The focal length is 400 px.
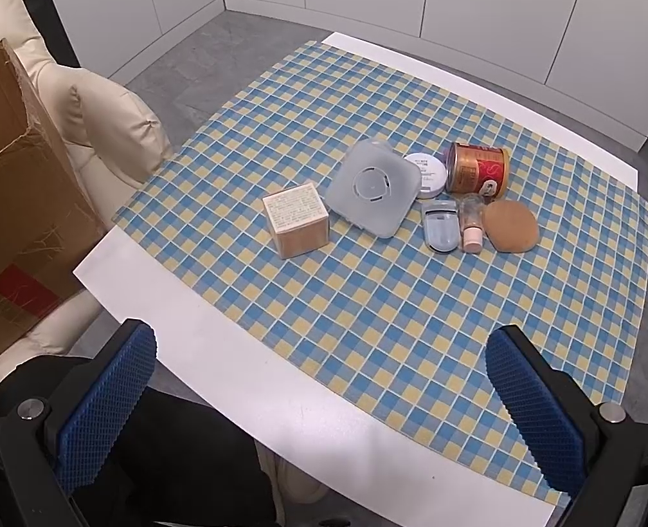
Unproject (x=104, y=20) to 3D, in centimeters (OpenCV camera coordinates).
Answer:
(-72.8, -76.8, 97.0)

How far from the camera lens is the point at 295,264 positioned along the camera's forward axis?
15.01 inches

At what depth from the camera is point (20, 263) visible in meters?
0.320

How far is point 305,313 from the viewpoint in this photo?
14.13 inches

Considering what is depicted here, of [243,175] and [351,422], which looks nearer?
[351,422]

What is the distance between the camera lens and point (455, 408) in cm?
31.5

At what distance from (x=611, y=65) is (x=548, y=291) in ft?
3.384

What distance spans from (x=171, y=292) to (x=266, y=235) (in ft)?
0.367

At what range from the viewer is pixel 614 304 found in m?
0.348

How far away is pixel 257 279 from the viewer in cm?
37.5

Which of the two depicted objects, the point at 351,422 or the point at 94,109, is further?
the point at 94,109

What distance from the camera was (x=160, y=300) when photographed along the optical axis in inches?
14.31

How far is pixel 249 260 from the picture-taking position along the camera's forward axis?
1.258 feet

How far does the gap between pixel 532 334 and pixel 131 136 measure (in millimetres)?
491

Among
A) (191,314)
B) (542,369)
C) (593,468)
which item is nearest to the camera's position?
(593,468)

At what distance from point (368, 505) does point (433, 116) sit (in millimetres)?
445

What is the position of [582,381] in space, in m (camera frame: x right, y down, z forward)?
(0.249, 0.124, 0.315)

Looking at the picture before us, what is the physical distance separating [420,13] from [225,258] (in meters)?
1.152

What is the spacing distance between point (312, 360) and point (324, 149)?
0.798 feet

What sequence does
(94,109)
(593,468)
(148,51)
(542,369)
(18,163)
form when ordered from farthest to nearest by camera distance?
(148,51) → (94,109) → (18,163) → (542,369) → (593,468)

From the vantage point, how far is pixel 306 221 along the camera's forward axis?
1.128 ft

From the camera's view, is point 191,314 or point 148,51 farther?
point 148,51

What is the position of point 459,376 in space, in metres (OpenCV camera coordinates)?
(0.119, 0.103, 0.327)
